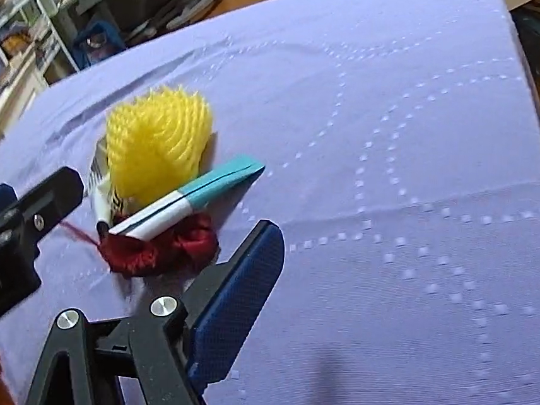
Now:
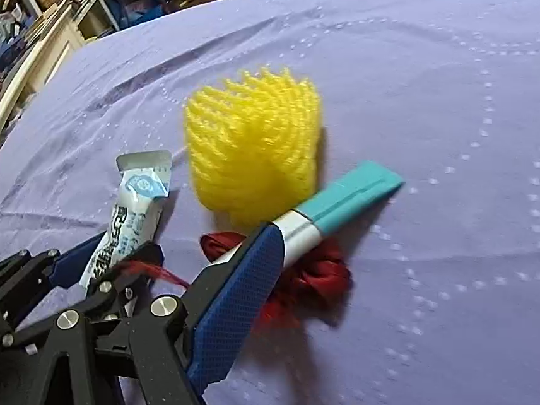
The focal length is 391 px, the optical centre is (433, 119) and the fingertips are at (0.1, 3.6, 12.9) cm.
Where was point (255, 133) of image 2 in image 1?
[147, 130]
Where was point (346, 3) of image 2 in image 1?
[250, 31]
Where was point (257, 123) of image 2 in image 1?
[148, 123]
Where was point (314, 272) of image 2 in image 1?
[188, 237]
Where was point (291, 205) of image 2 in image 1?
[175, 187]
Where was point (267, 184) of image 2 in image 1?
[158, 171]
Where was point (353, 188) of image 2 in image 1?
[223, 173]
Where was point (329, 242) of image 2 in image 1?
[201, 214]
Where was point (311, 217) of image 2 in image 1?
[185, 193]
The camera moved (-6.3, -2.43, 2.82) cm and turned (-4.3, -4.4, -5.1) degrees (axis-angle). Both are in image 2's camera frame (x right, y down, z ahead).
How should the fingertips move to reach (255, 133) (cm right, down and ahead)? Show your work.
In image 1: (147, 130)
Lens distortion: too large to triangulate
Depth: about 14.2 cm
Right of the camera: about -7.0 cm
Down from the camera: about 0.5 cm
From the fingertips = (right, down, depth) - fingertips = (-7.0, 0.5, 14.2) - (0.1, 3.6, 12.9) = (-7.1, -3.1, 1.3) cm
Between the fingers? no
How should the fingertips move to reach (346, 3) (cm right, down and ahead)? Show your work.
In image 1: (250, 31)
Lens distortion: too large to triangulate
Depth: about 29.6 cm
Right of the camera: about -7.0 cm
Down from the camera: about -9.3 cm
From the fingertips = (right, down, depth) - fingertips = (-7.0, -9.3, 29.6) - (0.1, 3.6, 12.9) = (-7.1, -12.9, 16.7) cm
Between the fingers? no
